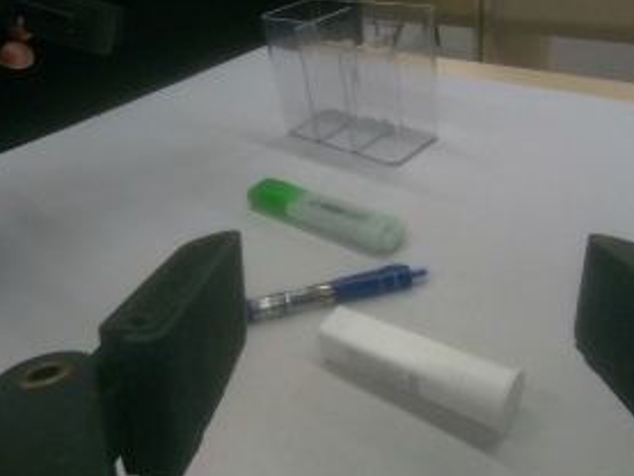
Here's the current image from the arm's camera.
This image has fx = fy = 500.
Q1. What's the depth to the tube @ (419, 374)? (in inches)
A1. 7.8

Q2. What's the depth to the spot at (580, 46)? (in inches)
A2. 59.6

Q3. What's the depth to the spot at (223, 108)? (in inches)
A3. 20.5

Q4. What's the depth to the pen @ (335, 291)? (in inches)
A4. 10.4

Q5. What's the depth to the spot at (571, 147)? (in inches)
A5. 13.9

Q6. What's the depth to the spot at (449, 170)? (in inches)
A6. 14.0

